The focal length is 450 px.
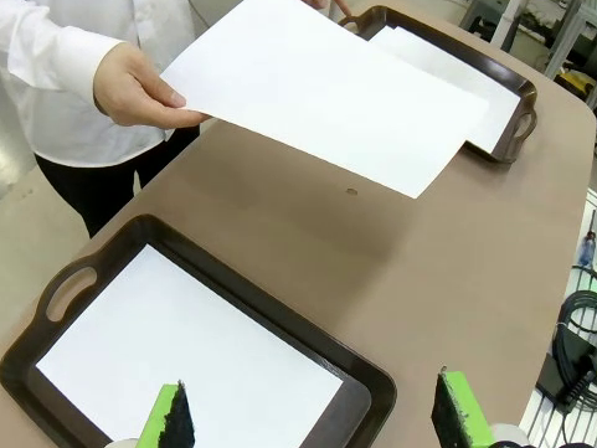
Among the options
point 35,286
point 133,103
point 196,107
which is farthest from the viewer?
point 35,286

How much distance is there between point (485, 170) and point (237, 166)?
1.338ft

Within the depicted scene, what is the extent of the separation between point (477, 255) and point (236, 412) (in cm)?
39.7

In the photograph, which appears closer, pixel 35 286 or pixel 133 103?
pixel 133 103

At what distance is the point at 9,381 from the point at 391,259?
1.664ft

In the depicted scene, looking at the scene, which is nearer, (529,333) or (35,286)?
(529,333)

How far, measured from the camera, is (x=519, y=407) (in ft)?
1.637

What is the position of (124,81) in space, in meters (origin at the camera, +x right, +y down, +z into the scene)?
(-0.165, -0.138, 0.394)

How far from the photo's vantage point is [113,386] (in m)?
0.452

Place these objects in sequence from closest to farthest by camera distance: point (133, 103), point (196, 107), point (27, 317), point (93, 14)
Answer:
1. point (133, 103)
2. point (196, 107)
3. point (27, 317)
4. point (93, 14)

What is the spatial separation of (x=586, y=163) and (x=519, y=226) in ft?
0.953

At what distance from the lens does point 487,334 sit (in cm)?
55.0

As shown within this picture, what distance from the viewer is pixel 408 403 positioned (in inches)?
19.30

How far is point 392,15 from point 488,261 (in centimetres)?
57.6

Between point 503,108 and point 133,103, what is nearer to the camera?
point 133,103

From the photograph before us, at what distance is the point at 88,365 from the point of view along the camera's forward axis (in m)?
0.460

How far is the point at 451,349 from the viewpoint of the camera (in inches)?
21.01

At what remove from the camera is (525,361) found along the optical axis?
0.535 meters

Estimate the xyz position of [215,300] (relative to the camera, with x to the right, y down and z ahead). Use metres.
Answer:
(-0.099, 0.092, 0.524)

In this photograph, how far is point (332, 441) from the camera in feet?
1.488

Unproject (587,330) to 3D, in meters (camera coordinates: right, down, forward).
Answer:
(0.555, 0.196, 0.717)

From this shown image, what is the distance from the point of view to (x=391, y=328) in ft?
1.771

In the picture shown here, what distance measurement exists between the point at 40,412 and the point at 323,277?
0.384m
